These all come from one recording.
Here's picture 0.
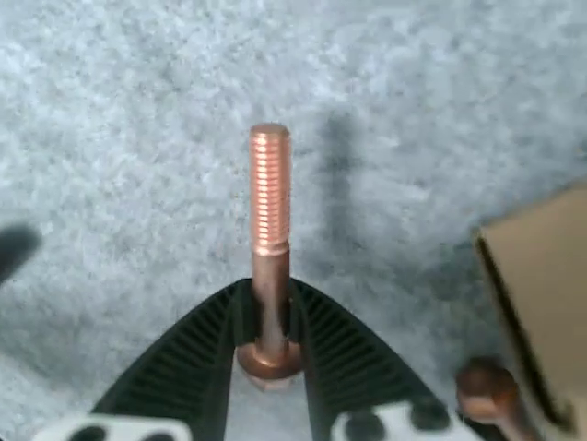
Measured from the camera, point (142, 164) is 13.4cm away.
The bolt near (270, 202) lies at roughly 10.1cm from the camera.
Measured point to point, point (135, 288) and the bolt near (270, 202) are 8.8cm apart.
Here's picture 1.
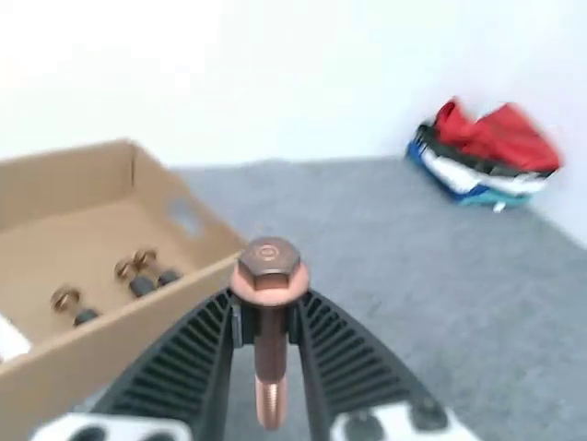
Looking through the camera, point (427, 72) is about 61.6cm away.
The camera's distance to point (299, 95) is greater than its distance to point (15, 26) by 18.4cm.
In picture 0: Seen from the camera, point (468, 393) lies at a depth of 14.2cm.
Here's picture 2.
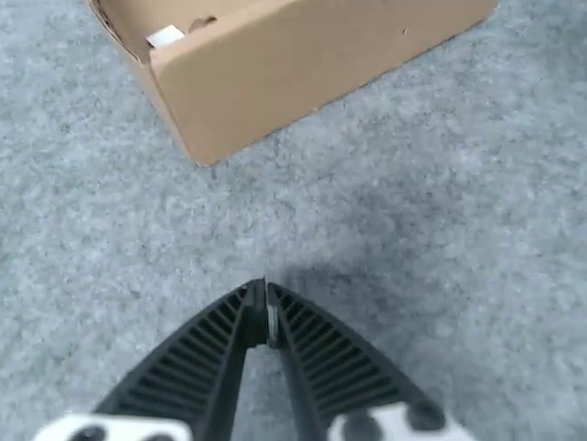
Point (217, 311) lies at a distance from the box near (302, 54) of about 11.6cm.
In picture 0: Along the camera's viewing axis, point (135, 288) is 16.2cm out.
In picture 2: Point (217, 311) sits 11.4cm from the camera.
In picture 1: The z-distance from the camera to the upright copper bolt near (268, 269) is 11.5cm.
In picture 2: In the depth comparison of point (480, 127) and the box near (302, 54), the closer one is the box near (302, 54).
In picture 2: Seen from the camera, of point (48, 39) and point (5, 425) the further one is point (48, 39).
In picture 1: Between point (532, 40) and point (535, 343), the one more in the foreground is point (535, 343).
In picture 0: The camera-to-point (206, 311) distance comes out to 11.3cm.
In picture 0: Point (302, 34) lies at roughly 10.7cm from the camera.
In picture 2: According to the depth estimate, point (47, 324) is 17.1cm from the camera.
